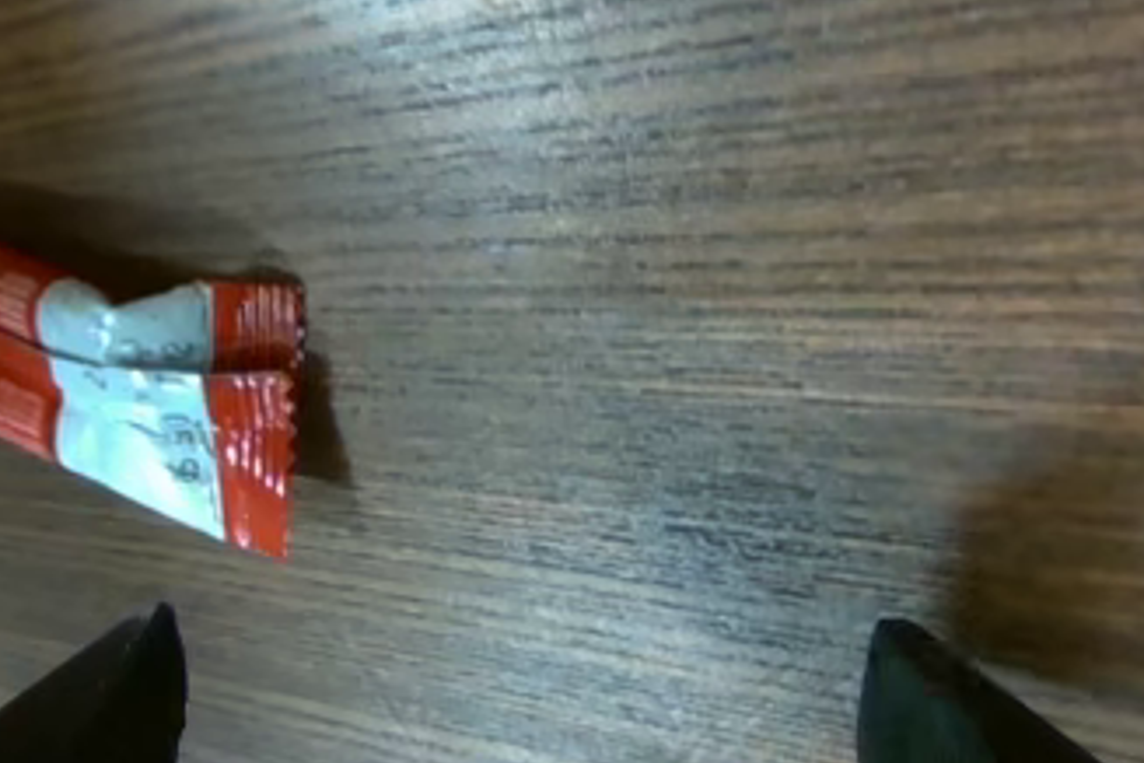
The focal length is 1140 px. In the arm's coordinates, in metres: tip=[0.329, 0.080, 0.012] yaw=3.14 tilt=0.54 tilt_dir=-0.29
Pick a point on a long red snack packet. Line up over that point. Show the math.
Long red snack packet: at (218, 327)
Where the gripper would land: (642, 544)
Offset right in the image ~ -0.052 m
Offset up in the image ~ 0.016 m
Image right, in the arm's axes = (cos(yaw), sin(yaw)) = (cos(3.14), sin(3.14)) = (-1.000, 0.002)
Image up, in the arm's axes = (-sin(yaw), cos(yaw)) = (-0.002, -1.000)
Move = offset right * image right + offset up * image up = -0.052 * (-1.000, 0.002) + 0.016 * (-0.002, -1.000) = (0.052, -0.016) m
Goal = tip + move = (0.329, 0.080) + (0.052, -0.016) = (0.381, 0.064) m
Length of the move = sqrt(0.052**2 + (-0.016)**2) = 0.054 m
Lined up before the move (within 0.02 m)? 0.054 >= 0.02, so no
